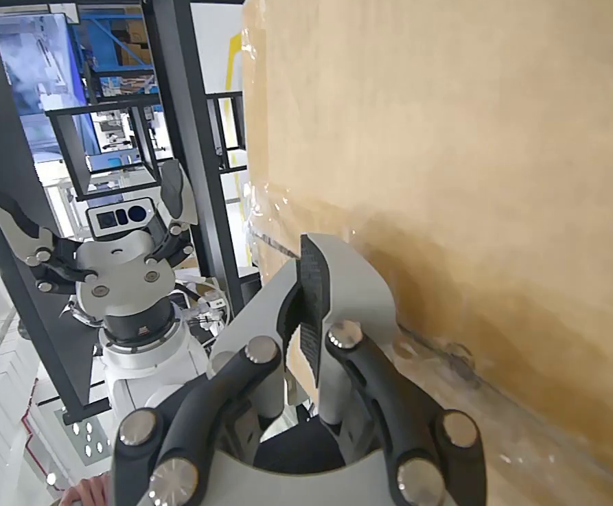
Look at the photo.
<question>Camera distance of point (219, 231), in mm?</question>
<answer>603mm</answer>
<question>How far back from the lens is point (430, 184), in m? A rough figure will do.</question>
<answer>0.09m</answer>
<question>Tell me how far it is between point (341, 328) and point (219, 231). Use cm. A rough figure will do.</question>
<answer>55cm</answer>
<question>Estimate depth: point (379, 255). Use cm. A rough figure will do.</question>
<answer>12cm</answer>
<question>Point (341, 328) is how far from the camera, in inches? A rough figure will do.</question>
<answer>3in</answer>
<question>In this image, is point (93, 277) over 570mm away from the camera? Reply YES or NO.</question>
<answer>NO</answer>
